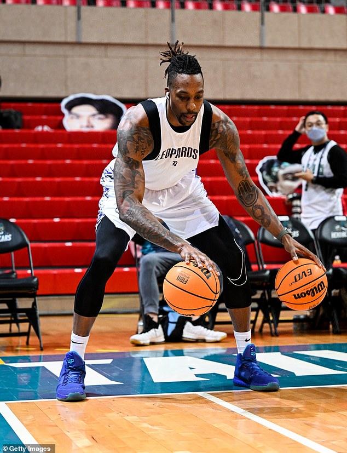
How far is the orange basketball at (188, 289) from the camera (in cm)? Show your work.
Endpoints: (162, 289), (220, 289)
Real size: about 27.8 cm
Size in the image = 220 - 162 = 58 px
Focal length: about 680 px
Depth = focal length * real size / size in the image = 680 * 27.8 / 58 = 325.9 cm
